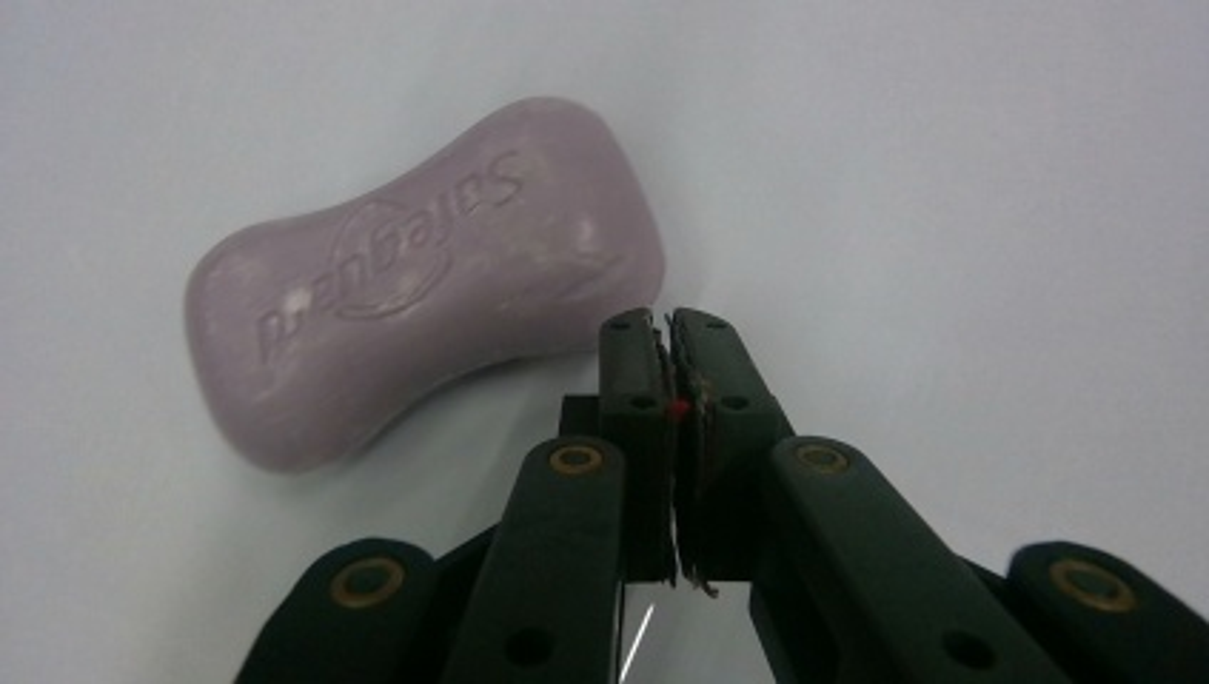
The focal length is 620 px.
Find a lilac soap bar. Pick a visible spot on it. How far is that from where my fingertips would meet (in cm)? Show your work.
Where the fingertips would meet: at (657, 383), depth ≈ 11.4 cm
Lilac soap bar: at (429, 280), depth ≈ 11.1 cm
Ahead = object depth − fingertip depth = 11.1 − 11.4 = -0.3 cm
Right of the fingertips ≈ -4.1 cm
Down from the fingertips ≈ -1.9 cm
Total distance = √(ahead² + right² + down²) = √((-0.3)² + (-4.1)² + (-1.9)²) = 4.5 cm
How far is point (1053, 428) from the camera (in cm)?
12.2
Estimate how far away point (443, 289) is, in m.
0.11
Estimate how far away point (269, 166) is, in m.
0.15
